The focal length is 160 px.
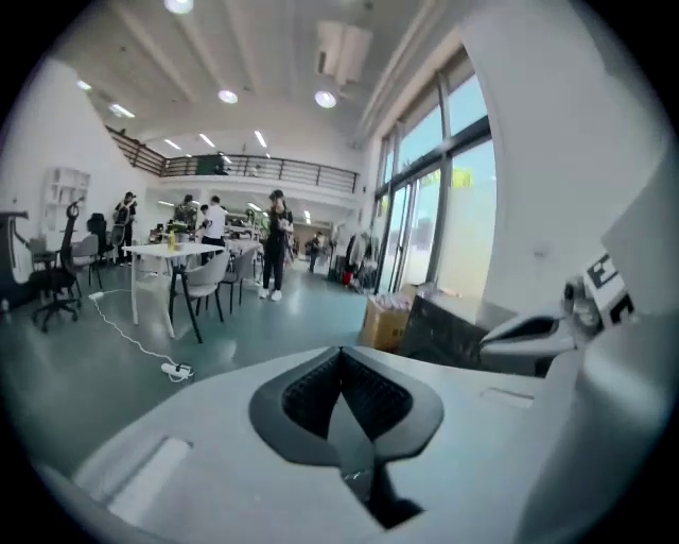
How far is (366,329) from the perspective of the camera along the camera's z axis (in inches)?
69.24

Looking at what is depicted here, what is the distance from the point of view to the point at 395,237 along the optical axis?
10.618 feet

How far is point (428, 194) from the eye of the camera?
2235 mm

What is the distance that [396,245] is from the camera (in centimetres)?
305.2

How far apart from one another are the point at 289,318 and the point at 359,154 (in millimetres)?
6092

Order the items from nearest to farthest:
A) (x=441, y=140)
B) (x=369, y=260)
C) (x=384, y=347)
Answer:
(x=384, y=347) → (x=441, y=140) → (x=369, y=260)

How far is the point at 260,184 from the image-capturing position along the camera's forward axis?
185.40 inches

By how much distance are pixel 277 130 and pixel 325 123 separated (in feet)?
5.72

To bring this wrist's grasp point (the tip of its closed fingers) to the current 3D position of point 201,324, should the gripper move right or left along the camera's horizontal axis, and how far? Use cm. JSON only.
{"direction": "left", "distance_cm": 144.9}

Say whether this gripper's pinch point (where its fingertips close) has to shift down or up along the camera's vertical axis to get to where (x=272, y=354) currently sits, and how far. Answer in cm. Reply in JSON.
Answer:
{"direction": "down", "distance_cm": 68.2}

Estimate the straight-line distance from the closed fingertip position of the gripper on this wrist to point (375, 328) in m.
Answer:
1.54

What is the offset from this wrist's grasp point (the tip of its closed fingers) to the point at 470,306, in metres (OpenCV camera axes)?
(0.499, 0.086, 0.403)

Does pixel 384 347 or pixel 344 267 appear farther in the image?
pixel 344 267

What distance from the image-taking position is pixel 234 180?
4.46 metres

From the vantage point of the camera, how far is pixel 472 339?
334 millimetres

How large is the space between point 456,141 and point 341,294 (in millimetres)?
3361

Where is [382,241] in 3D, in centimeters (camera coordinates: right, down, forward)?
(100.7, -67.6, 366.6)

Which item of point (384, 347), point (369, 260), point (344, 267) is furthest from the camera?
point (344, 267)

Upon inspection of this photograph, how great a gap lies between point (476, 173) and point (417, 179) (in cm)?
130.1

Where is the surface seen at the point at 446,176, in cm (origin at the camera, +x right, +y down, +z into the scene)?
(145.8, -128.2, 177.8)

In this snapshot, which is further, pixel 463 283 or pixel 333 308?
pixel 333 308

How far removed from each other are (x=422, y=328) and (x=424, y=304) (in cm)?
9.5

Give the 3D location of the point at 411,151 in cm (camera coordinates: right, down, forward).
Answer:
(150.6, -251.1, 276.3)

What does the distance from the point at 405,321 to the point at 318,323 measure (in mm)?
1089

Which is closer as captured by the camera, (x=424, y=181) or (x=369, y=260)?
(x=424, y=181)

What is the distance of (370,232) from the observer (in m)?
3.64

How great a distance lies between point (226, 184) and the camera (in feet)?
14.66
